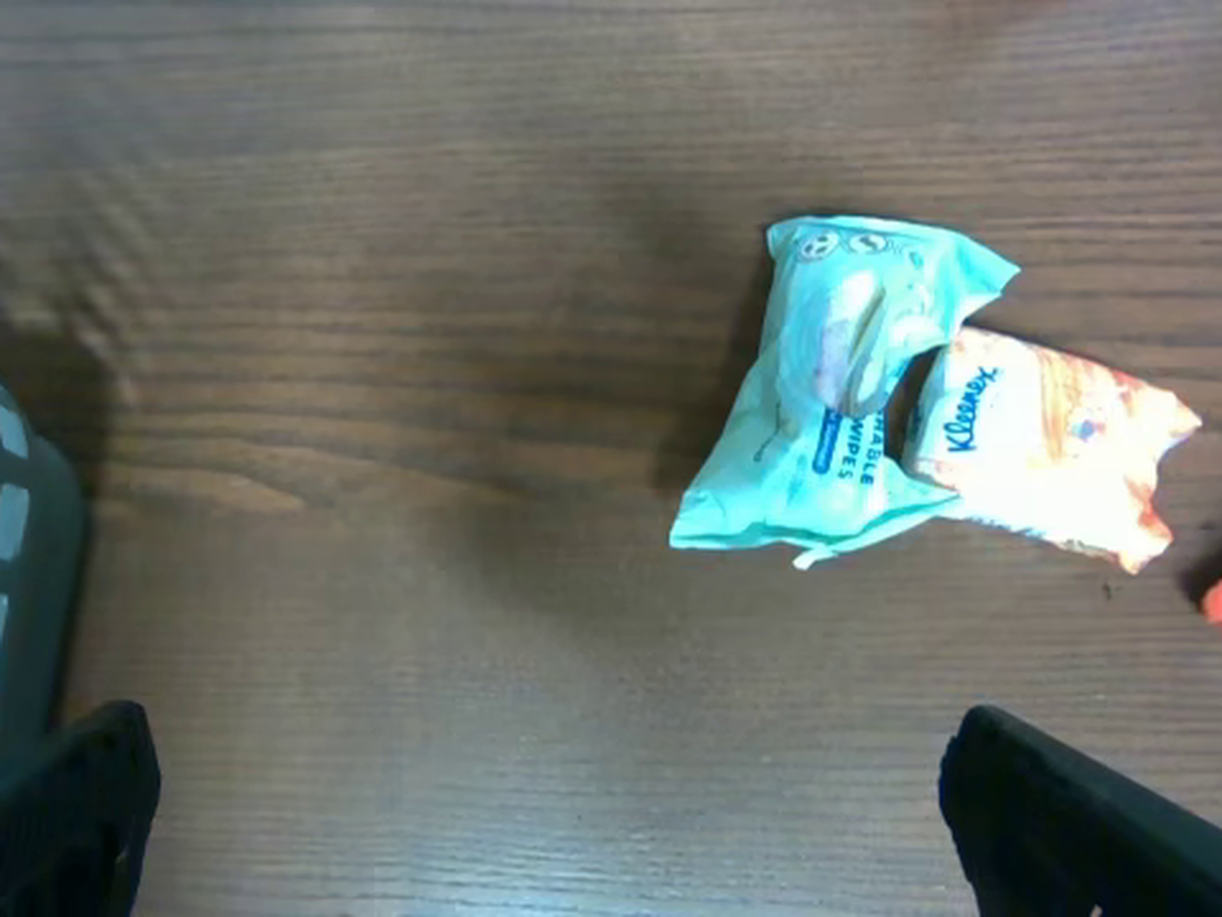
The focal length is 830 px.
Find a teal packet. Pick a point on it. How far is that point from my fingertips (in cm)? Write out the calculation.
Where the fingertips would meet: at (535, 753), depth ≈ 9.5 cm
Teal packet: at (800, 485), depth ≈ 22.7 cm
Ahead = object depth − fingertip depth = 22.7 − 9.5 = 13.2 cm
Right of the fingertips ≈ 7.1 cm
Down from the fingertips ≈ -2.7 cm
Distance = √(ahead² + right² + down²) = √(13.2² + 7.1² + (-2.7)²) = 15.2 cm
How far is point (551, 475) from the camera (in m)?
0.28
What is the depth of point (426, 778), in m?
0.26
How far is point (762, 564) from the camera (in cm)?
26.3
